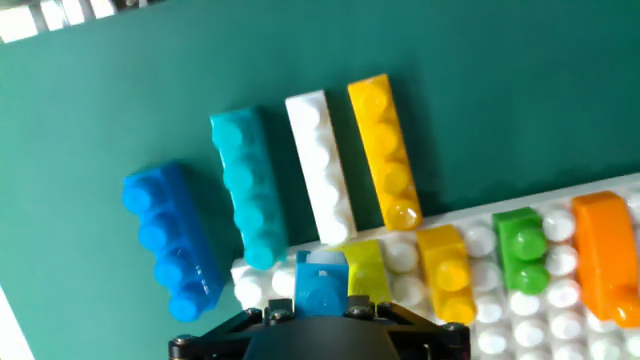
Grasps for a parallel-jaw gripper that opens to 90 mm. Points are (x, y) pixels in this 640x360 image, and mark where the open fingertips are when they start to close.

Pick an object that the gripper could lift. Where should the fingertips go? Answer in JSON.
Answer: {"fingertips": [[140, 255], [216, 225]]}

